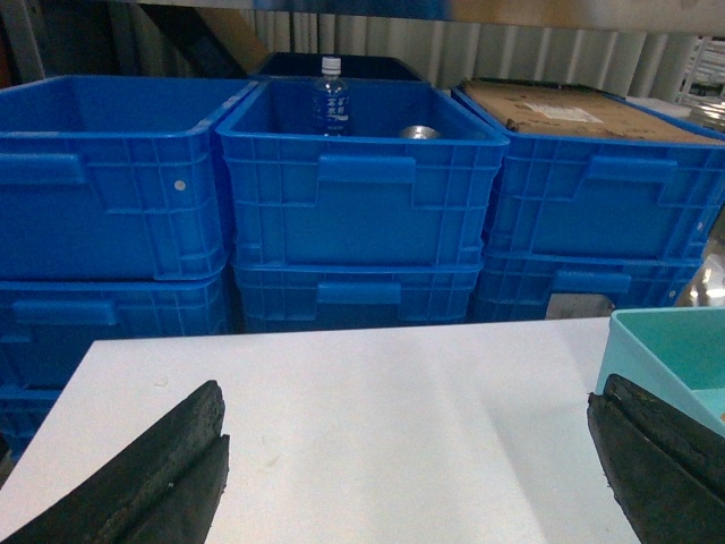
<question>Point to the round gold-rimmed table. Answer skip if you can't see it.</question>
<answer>skip</answer>
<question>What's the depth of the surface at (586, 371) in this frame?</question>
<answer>495 mm</answer>
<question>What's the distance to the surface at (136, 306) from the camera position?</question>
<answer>510 mm</answer>
